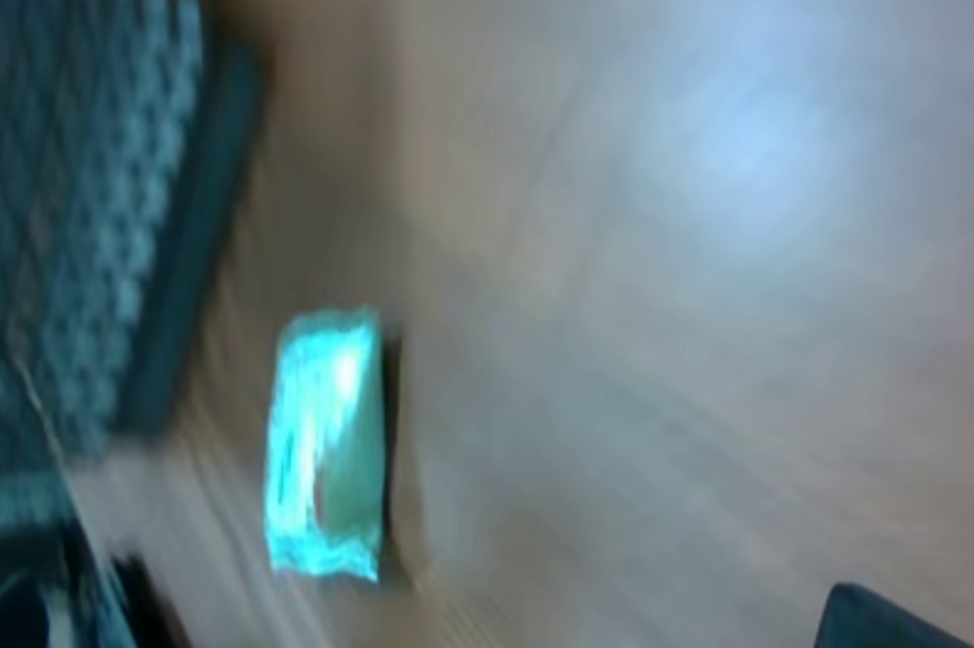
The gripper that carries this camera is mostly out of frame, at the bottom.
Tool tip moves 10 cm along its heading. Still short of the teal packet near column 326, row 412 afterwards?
Yep.
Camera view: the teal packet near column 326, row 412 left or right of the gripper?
Left.
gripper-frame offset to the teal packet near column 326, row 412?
5.2 cm to the left, 12.6 cm down, 26.1 cm forward.
